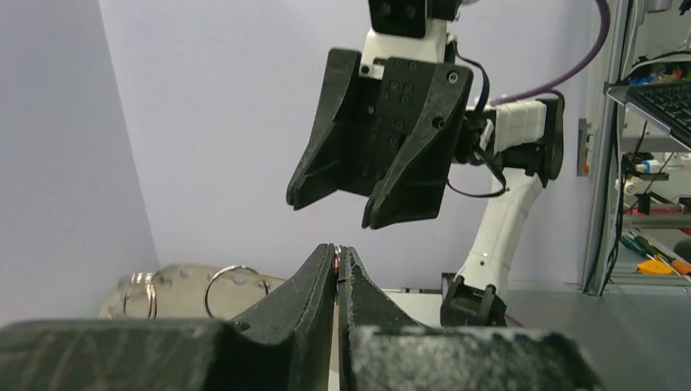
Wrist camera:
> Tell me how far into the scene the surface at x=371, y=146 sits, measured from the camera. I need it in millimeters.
Around 281 millimeters.
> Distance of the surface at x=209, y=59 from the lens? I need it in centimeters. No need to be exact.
Around 86 centimeters.
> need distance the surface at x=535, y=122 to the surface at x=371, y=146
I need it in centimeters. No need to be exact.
Around 34 centimeters.
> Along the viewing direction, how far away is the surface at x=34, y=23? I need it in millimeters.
Around 730 millimeters.
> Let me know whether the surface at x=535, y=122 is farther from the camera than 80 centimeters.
No.
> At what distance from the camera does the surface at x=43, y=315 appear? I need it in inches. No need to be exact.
Around 29 inches.
